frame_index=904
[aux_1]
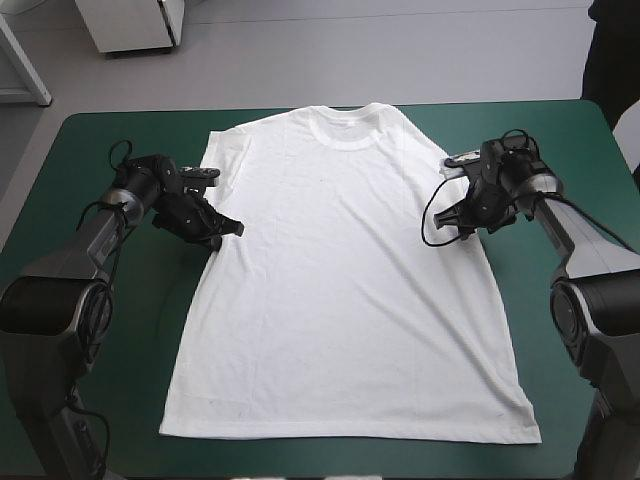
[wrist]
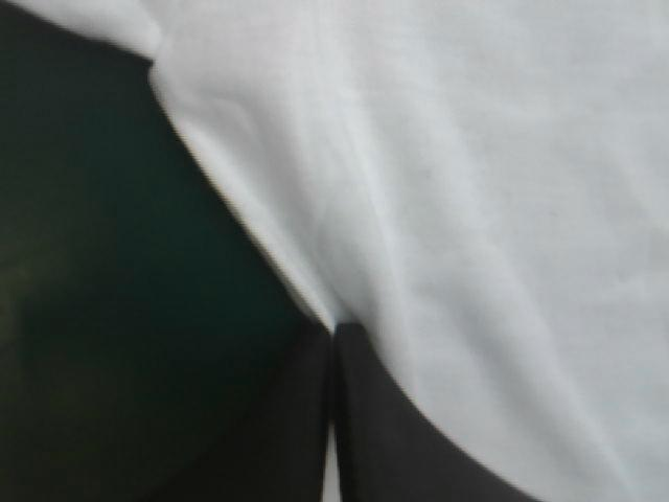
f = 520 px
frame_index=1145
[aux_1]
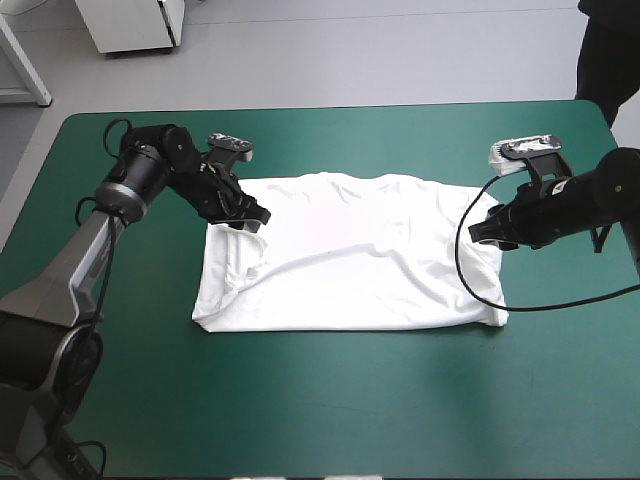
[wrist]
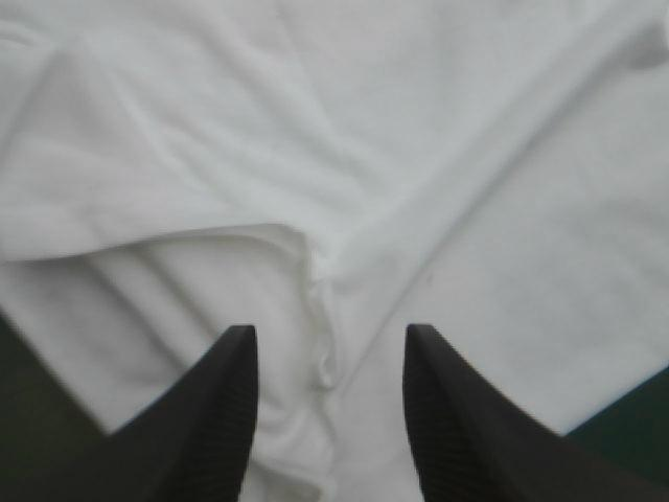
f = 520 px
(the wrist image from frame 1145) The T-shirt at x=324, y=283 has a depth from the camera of 0.24m.
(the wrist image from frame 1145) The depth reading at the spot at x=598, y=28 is 0.25m.
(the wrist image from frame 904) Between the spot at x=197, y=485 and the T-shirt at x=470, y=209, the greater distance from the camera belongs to the T-shirt at x=470, y=209.
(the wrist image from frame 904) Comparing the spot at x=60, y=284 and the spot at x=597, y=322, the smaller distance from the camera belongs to the spot at x=60, y=284.
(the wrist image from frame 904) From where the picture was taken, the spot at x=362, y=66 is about 0.11m away.
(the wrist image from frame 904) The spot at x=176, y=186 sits 0.11m from the camera.
